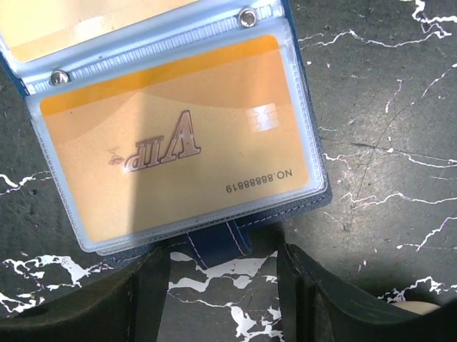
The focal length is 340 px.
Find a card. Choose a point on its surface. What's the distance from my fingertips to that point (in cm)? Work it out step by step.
Where the fingertips would meet: at (222, 247), depth: about 14.9 cm
Card: at (193, 137), depth: about 12.0 cm
Ahead = object depth - fingertip depth = 12.0 - 14.9 = -2.9 cm
Right of the fingertips: about -0.9 cm
Down from the fingertips: about -4.2 cm
Distance = sqrt(ahead^2 + right^2 + down^2) = sqrt((-2.9)^2 + (-0.9)^2 + (-4.2)^2) = 5.2 cm
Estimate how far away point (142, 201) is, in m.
0.124
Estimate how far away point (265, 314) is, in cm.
17.0
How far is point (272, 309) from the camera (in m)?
0.169
